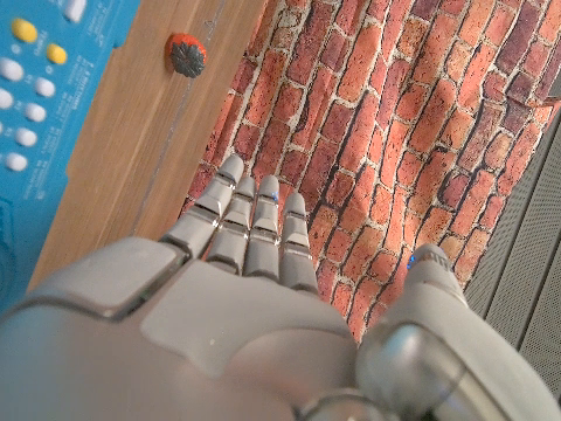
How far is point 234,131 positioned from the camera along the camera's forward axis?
2.333 feet

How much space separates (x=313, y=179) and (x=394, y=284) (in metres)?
0.38

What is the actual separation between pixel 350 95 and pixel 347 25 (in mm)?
162

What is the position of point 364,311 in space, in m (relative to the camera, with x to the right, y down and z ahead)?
(0.264, 0.295, 0.803)

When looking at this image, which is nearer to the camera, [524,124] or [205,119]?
[205,119]

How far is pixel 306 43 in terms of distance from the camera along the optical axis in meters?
0.68

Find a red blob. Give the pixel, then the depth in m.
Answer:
[187, 54], 0.307 m

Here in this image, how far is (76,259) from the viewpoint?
0.29m

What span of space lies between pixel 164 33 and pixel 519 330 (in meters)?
1.71

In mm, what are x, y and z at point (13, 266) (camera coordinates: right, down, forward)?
(-139, 27, 137)

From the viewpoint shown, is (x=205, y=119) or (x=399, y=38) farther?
(x=399, y=38)

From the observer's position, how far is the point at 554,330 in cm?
108.3

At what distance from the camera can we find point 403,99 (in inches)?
29.47

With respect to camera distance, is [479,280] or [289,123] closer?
[289,123]

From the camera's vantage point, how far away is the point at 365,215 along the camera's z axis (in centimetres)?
71.2

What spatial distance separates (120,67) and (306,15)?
1.934 ft

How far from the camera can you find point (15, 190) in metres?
0.12

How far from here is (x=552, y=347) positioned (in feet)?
3.50
